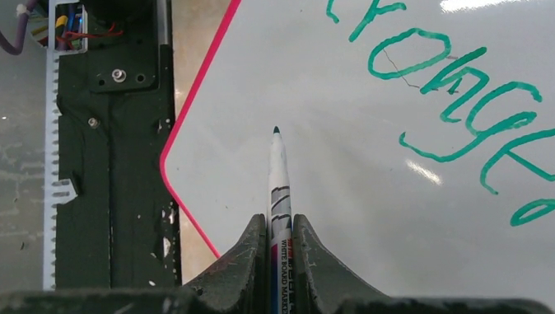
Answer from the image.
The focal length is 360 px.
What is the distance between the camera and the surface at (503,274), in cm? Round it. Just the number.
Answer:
16
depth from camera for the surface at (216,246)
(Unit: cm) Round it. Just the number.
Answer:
31
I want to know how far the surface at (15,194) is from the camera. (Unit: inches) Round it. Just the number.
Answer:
14
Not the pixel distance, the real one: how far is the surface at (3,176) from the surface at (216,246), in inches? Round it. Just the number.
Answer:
9
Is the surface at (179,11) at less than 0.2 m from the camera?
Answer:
No
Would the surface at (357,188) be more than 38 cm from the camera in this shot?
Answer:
No
